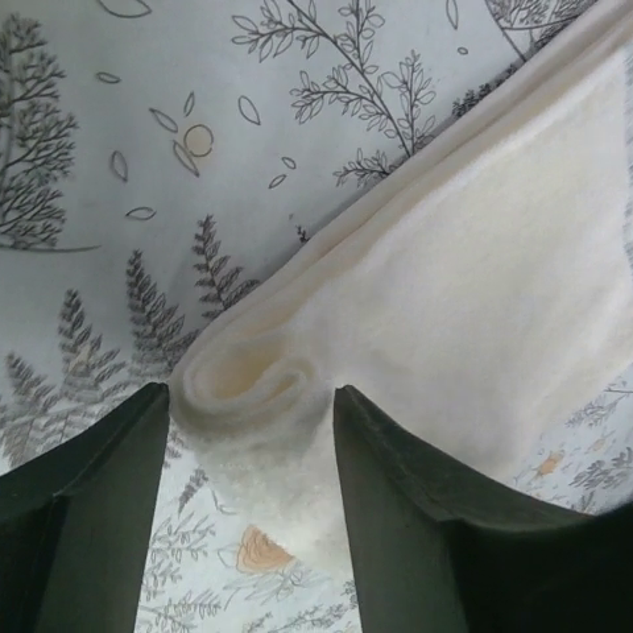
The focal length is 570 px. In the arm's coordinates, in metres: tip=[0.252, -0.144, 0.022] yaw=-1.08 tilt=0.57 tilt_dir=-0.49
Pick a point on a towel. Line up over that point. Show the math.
Towel: at (600, 207)
Going straight down, the gripper lands at: (240, 384)
Gap right in the picture: about 0.148 m
Gap up in the picture: about 0.023 m
Picture right, in the arm's axes = (cos(yaw), sin(yaw)) = (cos(-1.08), sin(-1.08)) = (0.471, -0.882)
Picture up, in the arm's axes = (-sin(yaw), cos(yaw)) = (0.882, 0.471)
Move = gap right * picture right + gap up * picture up = 0.148 * (0.471, -0.882) + 0.023 * (0.882, 0.471) = (0.090, -0.120) m
Goal = tip + move = (0.252, -0.144) + (0.090, -0.120) = (0.342, -0.264) m
Length of the move = sqrt(0.090^2 + (-0.120)^2) = 0.150 m
Lined up before the move (within 0.02 m)? 0.150 >= 0.02, so no
